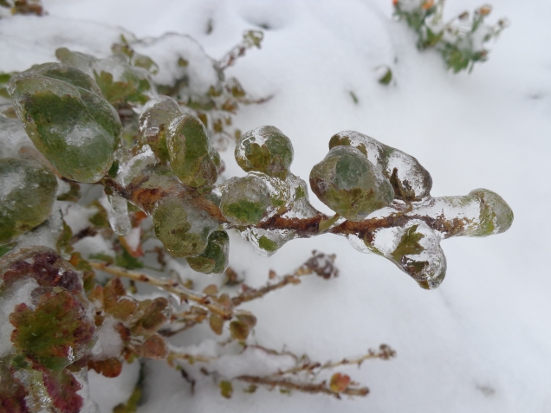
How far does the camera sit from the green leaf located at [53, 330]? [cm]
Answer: 12.7 centimetres
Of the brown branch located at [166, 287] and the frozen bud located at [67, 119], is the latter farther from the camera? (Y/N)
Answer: N
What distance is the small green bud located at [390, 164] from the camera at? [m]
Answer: 0.131 metres
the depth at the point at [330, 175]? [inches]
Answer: 4.4 inches
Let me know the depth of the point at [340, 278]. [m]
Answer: 0.256 metres
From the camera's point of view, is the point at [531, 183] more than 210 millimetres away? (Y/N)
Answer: Y
